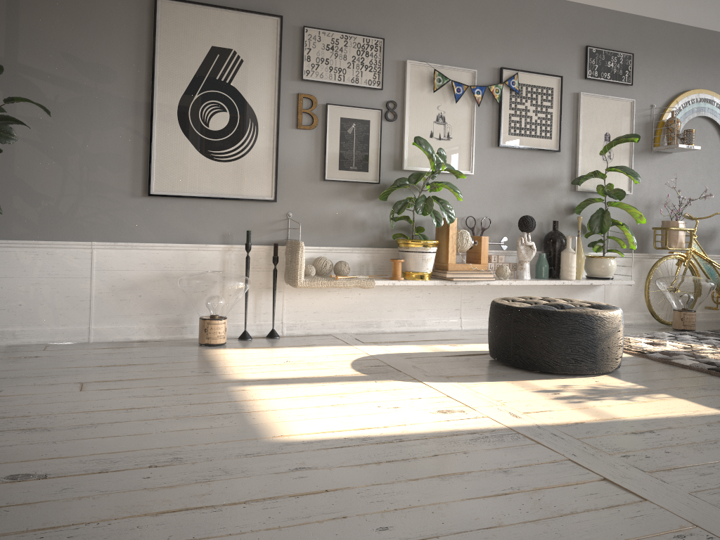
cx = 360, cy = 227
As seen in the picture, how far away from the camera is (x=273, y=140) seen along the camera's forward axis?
4111mm

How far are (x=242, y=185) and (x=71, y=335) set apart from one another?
1356 mm

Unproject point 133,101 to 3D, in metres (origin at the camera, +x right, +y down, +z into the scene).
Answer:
(-1.39, -0.77, 3.82)

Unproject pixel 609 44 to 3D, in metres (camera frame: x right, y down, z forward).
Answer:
(2.07, -1.52, 5.18)

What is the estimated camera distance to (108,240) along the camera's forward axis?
3769mm

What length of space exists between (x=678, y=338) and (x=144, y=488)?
395 cm

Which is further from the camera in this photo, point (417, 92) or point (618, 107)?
point (618, 107)

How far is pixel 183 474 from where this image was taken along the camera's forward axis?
1796mm

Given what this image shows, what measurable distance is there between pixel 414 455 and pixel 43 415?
53.8 inches

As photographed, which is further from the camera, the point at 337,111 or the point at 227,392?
the point at 337,111

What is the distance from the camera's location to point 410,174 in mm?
4515

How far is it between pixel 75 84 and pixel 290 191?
4.76 ft

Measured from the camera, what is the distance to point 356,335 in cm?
421

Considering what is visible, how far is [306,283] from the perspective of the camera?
390 cm

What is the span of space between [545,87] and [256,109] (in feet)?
7.64

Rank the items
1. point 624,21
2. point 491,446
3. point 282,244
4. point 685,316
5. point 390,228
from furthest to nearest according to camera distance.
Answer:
point 624,21, point 685,316, point 390,228, point 282,244, point 491,446

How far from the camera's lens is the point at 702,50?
18.3 feet

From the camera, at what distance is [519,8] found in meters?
4.85

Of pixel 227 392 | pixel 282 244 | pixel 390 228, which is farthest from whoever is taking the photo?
pixel 390 228

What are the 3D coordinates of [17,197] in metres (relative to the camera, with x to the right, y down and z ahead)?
(-1.97, -0.17, 3.59)

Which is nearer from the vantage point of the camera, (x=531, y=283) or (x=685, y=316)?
(x=531, y=283)

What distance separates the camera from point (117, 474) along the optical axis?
1.78m

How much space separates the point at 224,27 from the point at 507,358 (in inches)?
105
